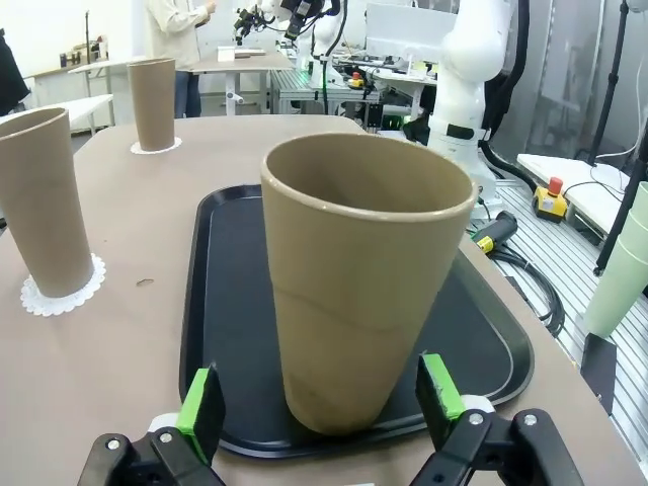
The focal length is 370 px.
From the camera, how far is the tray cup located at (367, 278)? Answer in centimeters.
about 12.1 cm
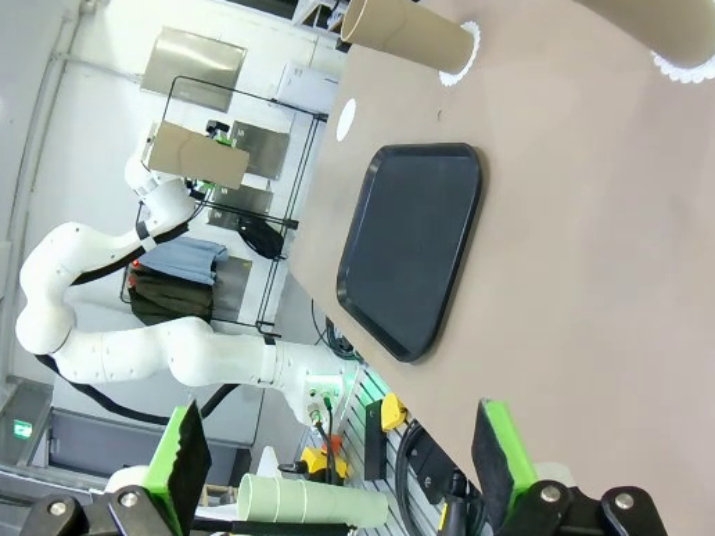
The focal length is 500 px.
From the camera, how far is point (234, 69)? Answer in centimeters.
about 410.2 cm
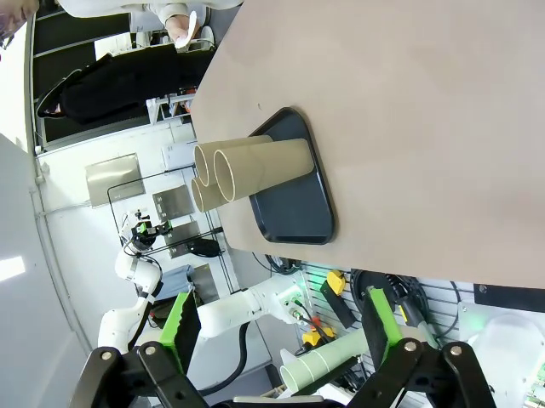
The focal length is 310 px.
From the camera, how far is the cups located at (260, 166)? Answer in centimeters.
about 47.0 cm
